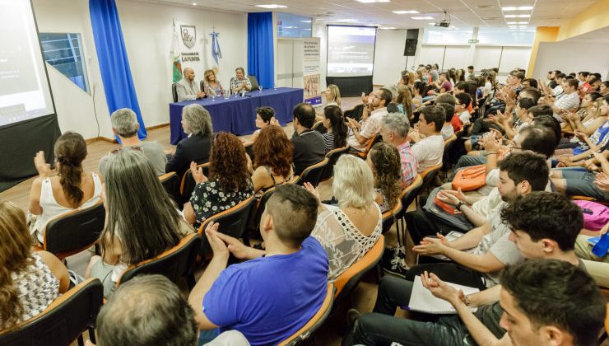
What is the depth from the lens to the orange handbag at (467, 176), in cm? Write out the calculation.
Edges: (451, 181), (486, 176)
Real span across the line of sight ≈ 30.5 cm
Span in pixels = sqrt((486 - 451)^2 + (181 - 176)^2) = 35 px
Focal length ≈ 330 px
Distance = focal length * real span / span in pixels = 330 * 30.5 / 35 = 287.6 cm
